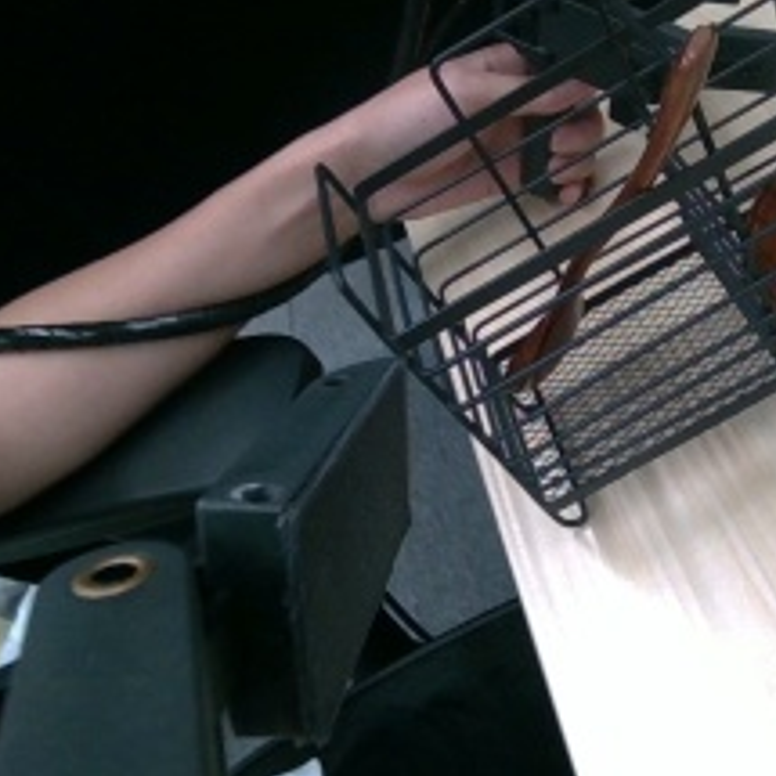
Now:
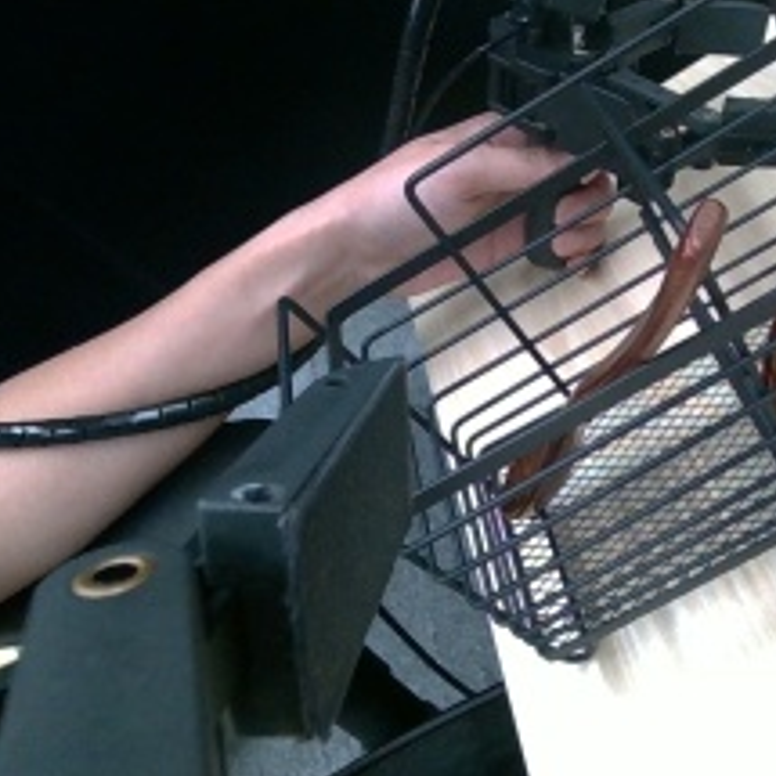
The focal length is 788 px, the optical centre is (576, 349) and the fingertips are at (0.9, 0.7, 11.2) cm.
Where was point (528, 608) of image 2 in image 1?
[531, 475]
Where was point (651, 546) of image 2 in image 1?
[638, 419]
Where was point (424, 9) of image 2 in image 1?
out of view
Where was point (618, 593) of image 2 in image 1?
[610, 464]
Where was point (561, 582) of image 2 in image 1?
[559, 458]
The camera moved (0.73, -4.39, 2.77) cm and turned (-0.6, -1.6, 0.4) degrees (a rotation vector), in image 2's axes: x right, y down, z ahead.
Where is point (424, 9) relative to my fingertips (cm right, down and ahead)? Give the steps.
Match in image 1: out of view, so can't triangulate
Depth by eye ≈ 31.0 cm
Right of the camera = (x - centre x) × depth / focal length = (424 - 576) × 31.0 / 788 = -6.0 cm
Down from the camera = (y - centre y) × depth / focal length = (9 - 349) × 31.0 / 788 = -13.4 cm
Offset = (right, down, depth) - fingertips = (-6.0, -13.4, 31.0) - (0.9, 0.7, 11.2) = (-6.9, -14.1, 19.8) cm
Is that point where the fingertips would close? no
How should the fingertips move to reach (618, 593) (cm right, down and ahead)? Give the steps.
Match in image 1: (610, 464)
Lens distortion: small
Corrected for the turn = (610, 464) rotated by (0.6, 1.6, -0.4) degrees = (633, 455)
Shift in y = 455 - 593 = -138 px
Pixels from centre = 455 - 349 = 106 px
Depth = (focal length × move down - pixels from centre × move ahead) / shift = (788 × (-4.39) - 106 × 2.77) / (-138) = (-3459.32 - 293.62) / (-138) = -3752.94 / (-138) = 27.2 cm
Right of the camera = (x - centre x) × depth / focal length = (618 - 576) × 27.2 / 788 = 1.4 cm
Down from the camera = (y - centre y) × depth / focal length = (593 - 349) × 27.2 / 788 = 8.4 cm
Offset = (right, down, depth) - fingertips = (1.4, 8.4, 27.2) - (0.9, 0.7, 11.2) = (0.5, 7.7, 16.0) cm
Is that point where the fingertips would close? no
